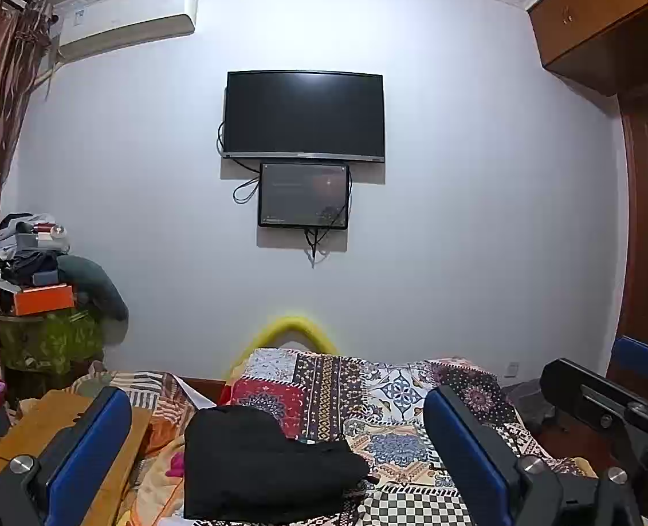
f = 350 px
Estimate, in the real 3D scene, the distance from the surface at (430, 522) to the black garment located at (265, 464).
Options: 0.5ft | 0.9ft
0.9ft
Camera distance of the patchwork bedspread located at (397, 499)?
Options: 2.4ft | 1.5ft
1.5ft
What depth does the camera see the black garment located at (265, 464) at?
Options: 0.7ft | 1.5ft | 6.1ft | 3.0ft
1.5ft
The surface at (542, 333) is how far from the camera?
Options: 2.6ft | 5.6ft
5.6ft
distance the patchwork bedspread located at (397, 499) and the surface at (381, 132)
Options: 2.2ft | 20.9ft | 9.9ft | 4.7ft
4.7ft
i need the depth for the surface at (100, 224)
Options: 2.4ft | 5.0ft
5.0ft
